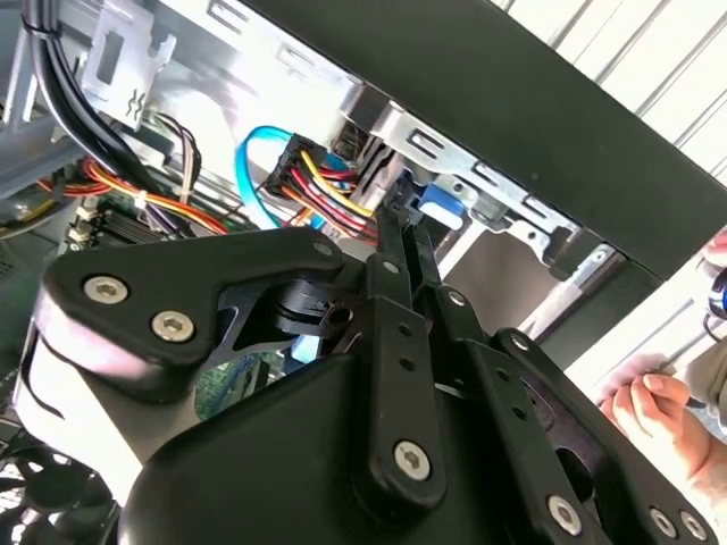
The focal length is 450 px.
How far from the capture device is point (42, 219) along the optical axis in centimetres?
31.7

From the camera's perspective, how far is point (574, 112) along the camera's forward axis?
5.30 inches

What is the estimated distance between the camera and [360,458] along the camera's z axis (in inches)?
2.54

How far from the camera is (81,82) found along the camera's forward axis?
23.7cm

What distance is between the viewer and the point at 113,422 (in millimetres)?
64

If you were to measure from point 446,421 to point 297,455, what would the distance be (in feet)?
0.10

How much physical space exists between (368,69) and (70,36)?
0.24 metres

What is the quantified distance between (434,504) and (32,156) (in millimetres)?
264

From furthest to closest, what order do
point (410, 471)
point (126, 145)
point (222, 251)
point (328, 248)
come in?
point (126, 145) → point (328, 248) → point (222, 251) → point (410, 471)

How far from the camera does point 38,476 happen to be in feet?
1.10

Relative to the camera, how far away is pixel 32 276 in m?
0.33

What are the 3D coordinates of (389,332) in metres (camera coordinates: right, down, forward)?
(0.005, 0.012, 0.090)

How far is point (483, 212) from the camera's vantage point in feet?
0.56

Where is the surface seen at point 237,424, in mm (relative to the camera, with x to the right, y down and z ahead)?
(-18, 23, 65)

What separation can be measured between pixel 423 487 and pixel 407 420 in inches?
0.45

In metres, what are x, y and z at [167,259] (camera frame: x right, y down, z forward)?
(-0.036, -0.002, 0.083)

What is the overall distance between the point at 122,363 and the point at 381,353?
0.04 meters

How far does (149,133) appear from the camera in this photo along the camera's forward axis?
0.995ft

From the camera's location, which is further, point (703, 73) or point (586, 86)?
point (703, 73)

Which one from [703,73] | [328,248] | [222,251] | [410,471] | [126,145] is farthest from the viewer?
[703,73]

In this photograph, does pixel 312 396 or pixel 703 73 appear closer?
pixel 312 396
